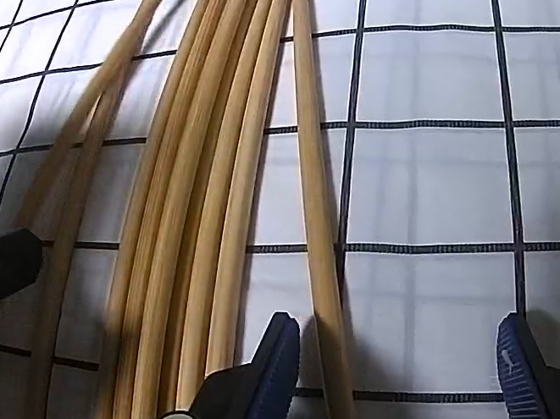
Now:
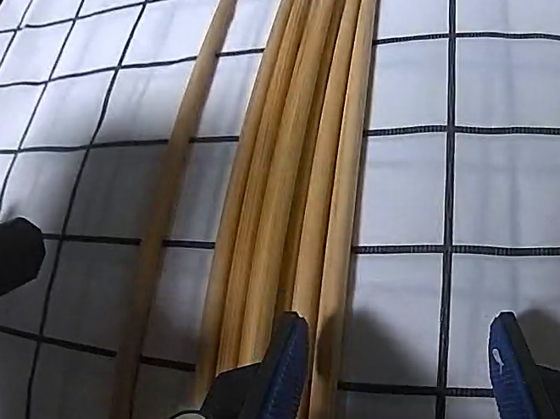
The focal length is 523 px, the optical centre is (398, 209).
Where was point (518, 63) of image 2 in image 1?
[427, 56]
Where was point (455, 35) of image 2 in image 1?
[363, 30]
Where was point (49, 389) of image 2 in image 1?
out of view
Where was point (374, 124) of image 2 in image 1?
[275, 122]
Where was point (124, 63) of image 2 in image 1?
[51, 67]
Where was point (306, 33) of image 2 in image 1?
[217, 32]
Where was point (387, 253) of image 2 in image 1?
[282, 252]
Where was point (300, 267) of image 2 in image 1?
[195, 268]
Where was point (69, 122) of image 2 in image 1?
out of view
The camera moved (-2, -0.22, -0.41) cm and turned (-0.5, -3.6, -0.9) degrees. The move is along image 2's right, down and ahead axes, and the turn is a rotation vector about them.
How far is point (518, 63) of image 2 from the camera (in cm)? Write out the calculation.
In image 1: (427, 56)
Lens distortion: too large to triangulate
Estimated depth ≈ 16.8 cm
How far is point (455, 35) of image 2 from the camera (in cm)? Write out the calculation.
In image 1: (363, 30)
Lens distortion: too large to triangulate
Estimated depth ≈ 17.6 cm
